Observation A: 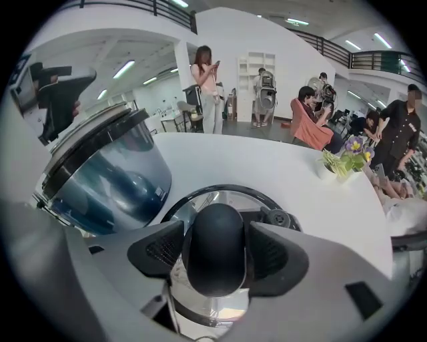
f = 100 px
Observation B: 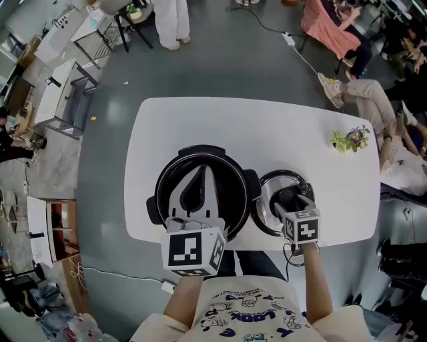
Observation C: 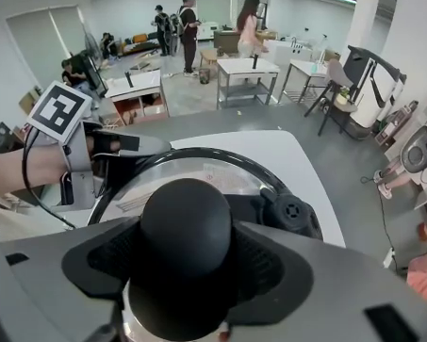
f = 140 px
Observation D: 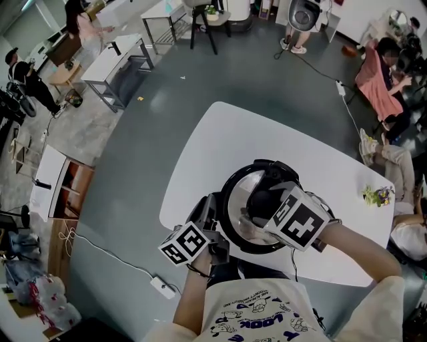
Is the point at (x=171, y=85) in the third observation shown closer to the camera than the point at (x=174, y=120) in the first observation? No
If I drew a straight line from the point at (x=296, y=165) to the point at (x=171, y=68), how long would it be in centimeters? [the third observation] About 400.9 cm
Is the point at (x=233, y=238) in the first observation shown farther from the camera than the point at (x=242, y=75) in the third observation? No
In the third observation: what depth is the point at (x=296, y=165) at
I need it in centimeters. About 45.2 cm
